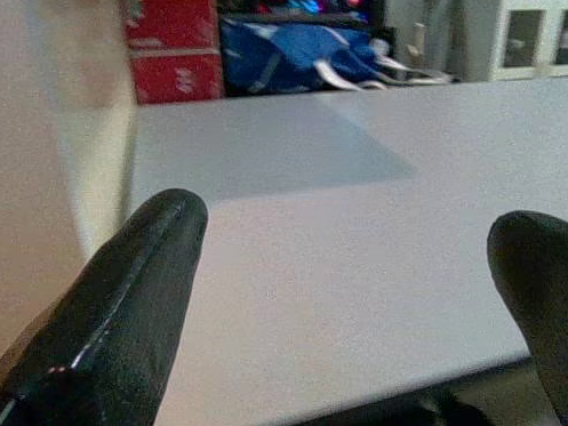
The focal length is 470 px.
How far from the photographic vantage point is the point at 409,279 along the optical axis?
0.338 m

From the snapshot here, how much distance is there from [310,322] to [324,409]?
68mm

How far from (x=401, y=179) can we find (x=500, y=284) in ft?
1.385

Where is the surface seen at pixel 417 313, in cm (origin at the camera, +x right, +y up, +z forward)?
(8.8, -6.6, 30.3)

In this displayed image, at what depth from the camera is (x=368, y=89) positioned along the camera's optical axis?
95.8 centimetres

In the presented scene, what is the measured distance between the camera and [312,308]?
1.024 ft

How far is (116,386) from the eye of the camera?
0.213 feet

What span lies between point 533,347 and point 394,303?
0.231 metres

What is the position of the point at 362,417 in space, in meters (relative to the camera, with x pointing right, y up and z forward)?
(0.041, -0.105, 0.242)

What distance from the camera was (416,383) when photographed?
0.826 feet

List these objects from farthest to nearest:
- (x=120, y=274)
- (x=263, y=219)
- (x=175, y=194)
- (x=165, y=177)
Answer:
(x=165, y=177) > (x=263, y=219) > (x=175, y=194) > (x=120, y=274)

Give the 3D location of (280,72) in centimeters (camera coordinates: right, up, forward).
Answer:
(-0.5, 29.8, 97.9)

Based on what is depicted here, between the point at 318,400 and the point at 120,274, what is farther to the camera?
the point at 318,400

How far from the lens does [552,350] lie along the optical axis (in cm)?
8.0

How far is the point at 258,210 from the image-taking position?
45.0 cm

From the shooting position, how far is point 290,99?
2.857ft

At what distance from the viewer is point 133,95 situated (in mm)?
823

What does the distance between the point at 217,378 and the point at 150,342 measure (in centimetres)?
20.3

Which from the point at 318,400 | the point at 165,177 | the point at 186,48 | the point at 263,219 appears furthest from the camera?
the point at 186,48

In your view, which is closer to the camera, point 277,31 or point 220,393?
point 220,393

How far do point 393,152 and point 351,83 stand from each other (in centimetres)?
45.0

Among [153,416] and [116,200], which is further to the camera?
[116,200]

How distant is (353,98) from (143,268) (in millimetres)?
846
